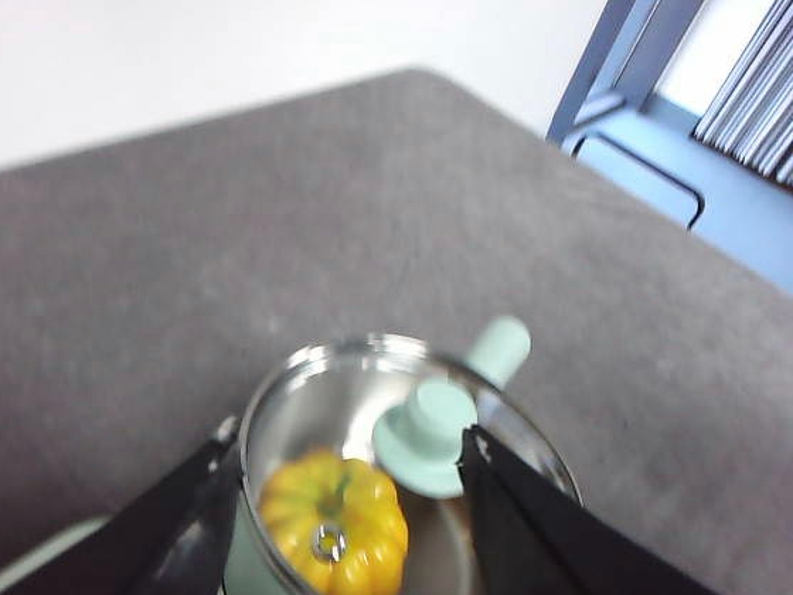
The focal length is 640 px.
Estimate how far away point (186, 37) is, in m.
0.65
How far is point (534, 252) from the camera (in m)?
0.70
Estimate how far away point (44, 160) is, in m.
0.61
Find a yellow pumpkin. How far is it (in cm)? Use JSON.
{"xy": [330, 512], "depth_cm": 30.7}
